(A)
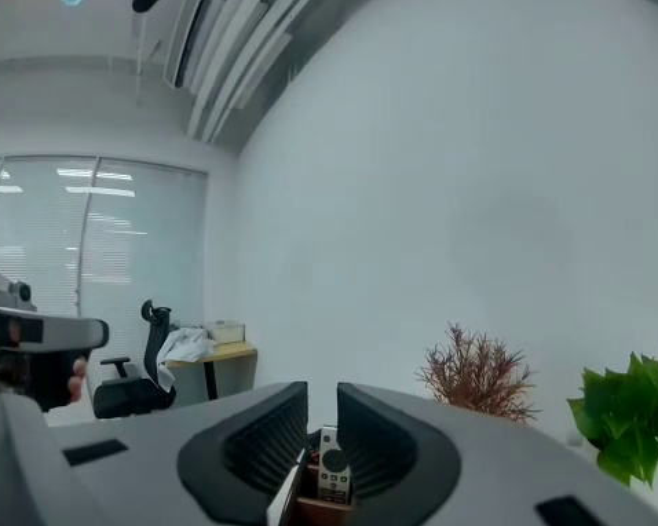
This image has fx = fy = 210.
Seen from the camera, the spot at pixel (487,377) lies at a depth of 310 millimeters.
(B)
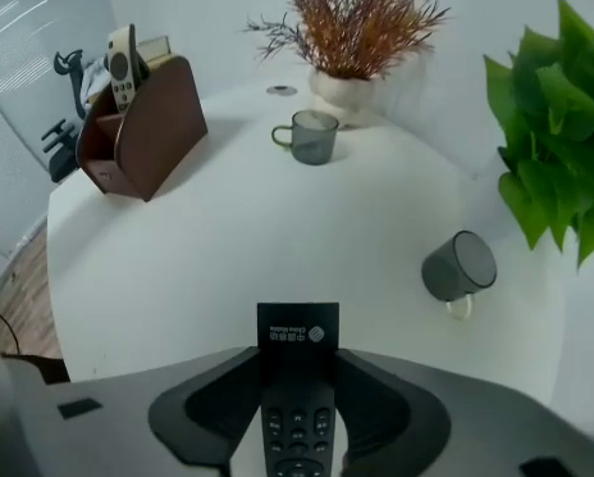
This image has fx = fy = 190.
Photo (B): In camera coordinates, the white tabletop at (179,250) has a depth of 177 millimeters.
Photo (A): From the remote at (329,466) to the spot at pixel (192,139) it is 2631 millimeters.
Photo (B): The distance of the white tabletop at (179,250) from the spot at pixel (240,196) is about 87 millimeters.
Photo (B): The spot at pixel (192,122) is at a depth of 243 millimeters.
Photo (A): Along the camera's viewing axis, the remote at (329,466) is 198 millimeters out.
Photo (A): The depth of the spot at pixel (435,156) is 523 millimeters.
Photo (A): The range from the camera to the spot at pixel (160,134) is 1554 millimeters.
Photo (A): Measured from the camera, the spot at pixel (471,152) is 449 millimeters away.
